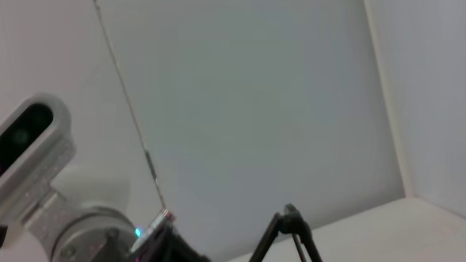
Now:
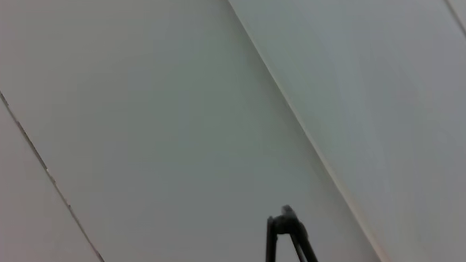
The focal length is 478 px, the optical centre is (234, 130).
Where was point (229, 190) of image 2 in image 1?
[270, 71]
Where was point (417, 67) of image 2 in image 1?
out of view
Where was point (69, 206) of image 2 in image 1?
[106, 42]
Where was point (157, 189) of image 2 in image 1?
[198, 50]
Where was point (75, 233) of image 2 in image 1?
[107, 72]
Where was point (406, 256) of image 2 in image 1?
[430, 183]
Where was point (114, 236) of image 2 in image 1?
[145, 85]
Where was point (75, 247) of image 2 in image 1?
[105, 85]
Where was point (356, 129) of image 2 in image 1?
[427, 38]
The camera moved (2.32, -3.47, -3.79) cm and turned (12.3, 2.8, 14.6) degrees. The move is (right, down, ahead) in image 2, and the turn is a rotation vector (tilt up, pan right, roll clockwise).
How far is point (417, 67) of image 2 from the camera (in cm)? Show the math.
Same point in image 1: out of view, so can't triangulate
Depth ≈ 51.9 cm
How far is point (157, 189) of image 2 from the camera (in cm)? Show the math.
Same point in image 1: (198, 50)
Lens distortion: small
With the camera's turn undone = (198, 50) rotated by (-12.3, -2.8, -14.6) degrees = (169, 167)
Parallax in y = 167 - 189 = -22 px
Pixels from centre = 167 - 130 = 37 px
Depth = (focal length · move down - pixels from centre · move ahead) / parallax = (478 · (-3.47) - 37 · (-3.79)) / (-22) = (-1658.66 - (-140.23)) / (-22) = -1518.43 / (-22) = 69.0 cm
